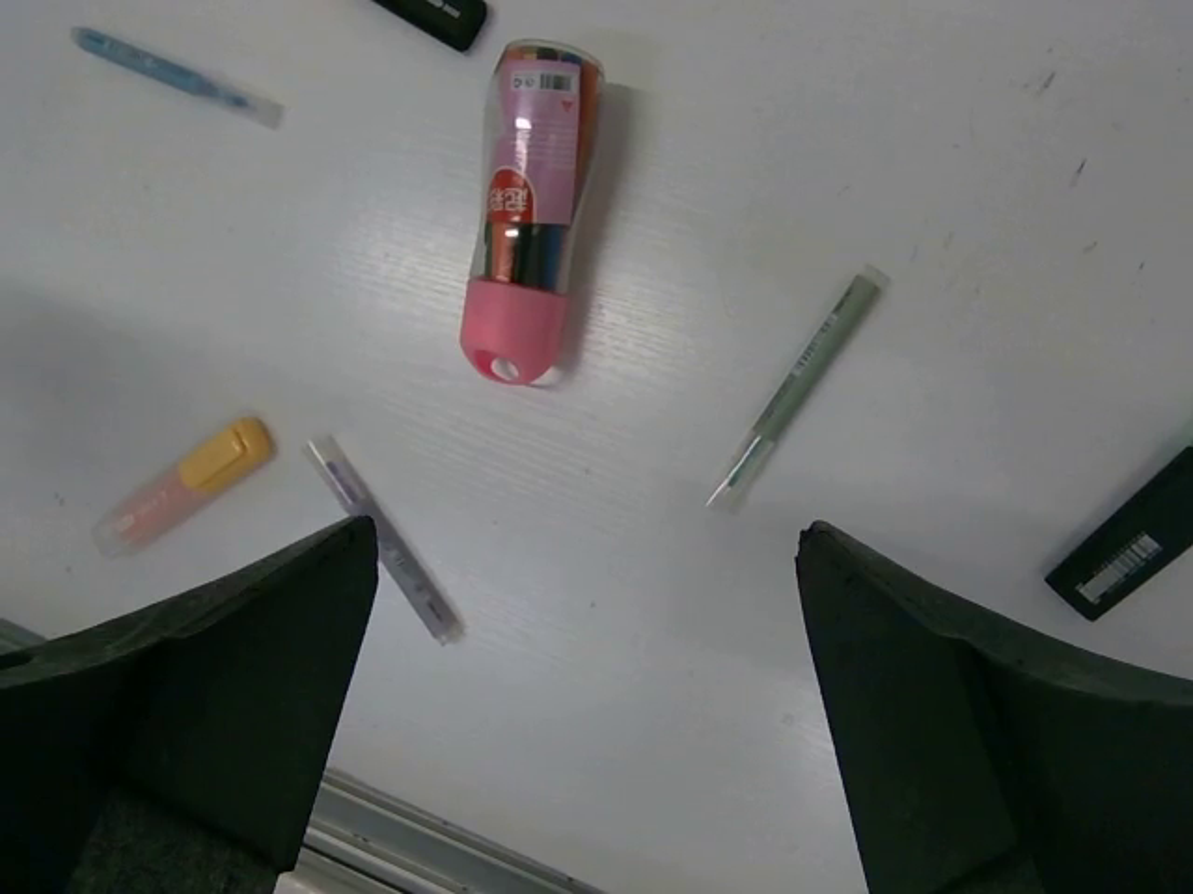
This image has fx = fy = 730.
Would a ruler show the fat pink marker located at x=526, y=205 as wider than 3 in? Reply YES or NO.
NO.

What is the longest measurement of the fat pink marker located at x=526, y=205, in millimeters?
134 mm.

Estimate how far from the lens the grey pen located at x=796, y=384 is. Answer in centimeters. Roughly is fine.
30 cm.

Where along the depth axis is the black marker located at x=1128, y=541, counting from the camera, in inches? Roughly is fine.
11 in.

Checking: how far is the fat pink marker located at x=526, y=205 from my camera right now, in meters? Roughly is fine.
0.29 m.

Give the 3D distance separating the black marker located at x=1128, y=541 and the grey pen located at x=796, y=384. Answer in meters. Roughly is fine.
0.14 m.

